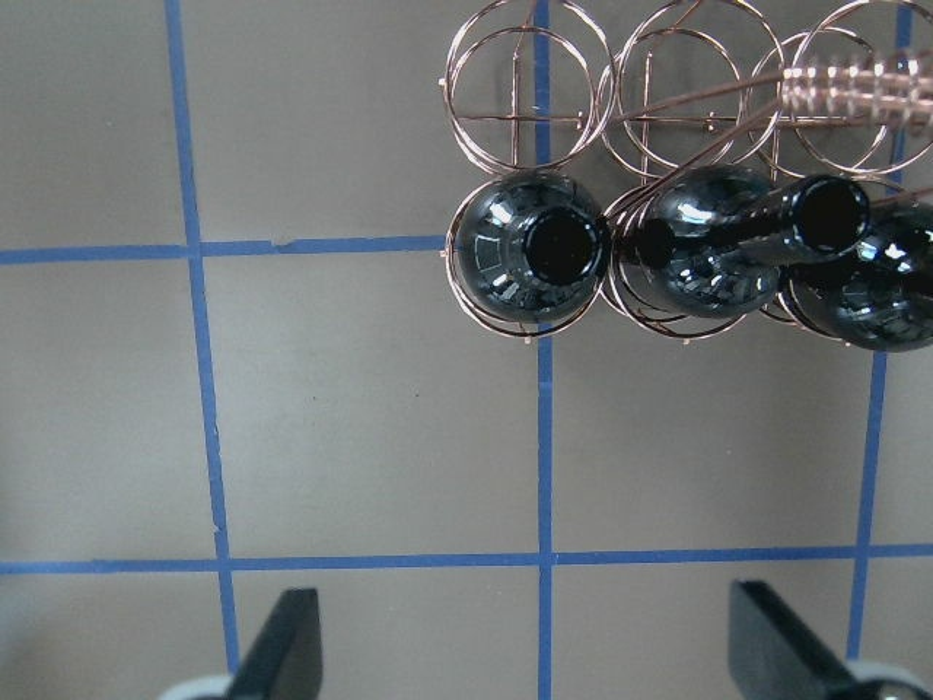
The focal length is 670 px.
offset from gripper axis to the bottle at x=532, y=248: right by 0.8 centimeters, then up by 8.6 centimeters
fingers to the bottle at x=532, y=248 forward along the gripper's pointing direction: 6.4 centimeters
